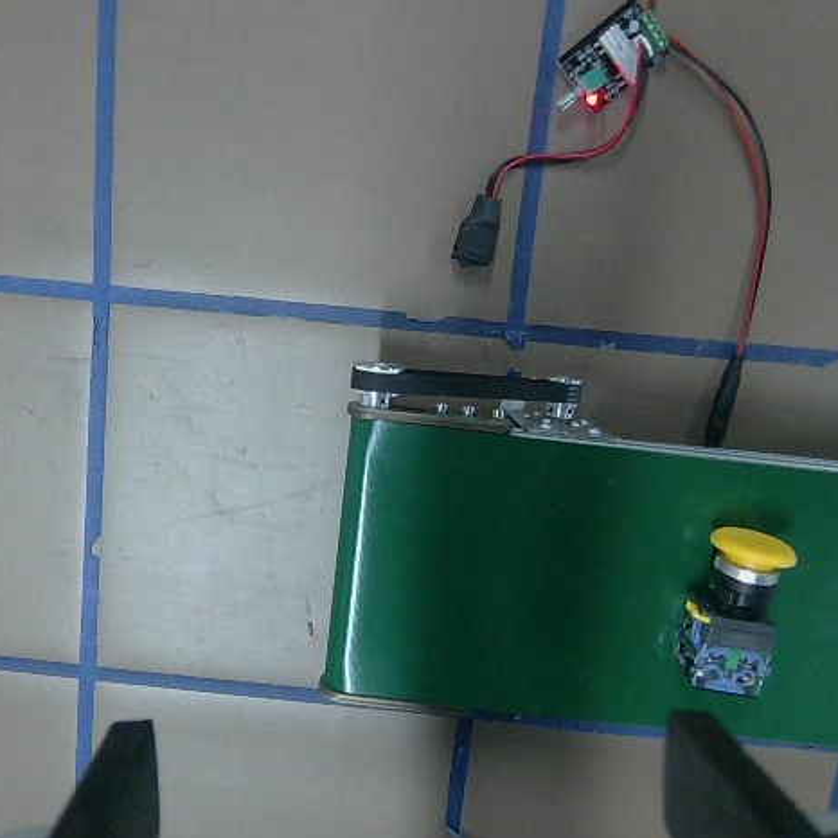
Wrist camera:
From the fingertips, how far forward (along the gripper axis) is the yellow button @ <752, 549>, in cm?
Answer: 24.4
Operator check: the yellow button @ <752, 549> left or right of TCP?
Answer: right
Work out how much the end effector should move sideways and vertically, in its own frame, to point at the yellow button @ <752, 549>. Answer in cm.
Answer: 18.6 to the right, 2.6 down
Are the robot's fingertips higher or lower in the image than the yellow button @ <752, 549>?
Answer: lower
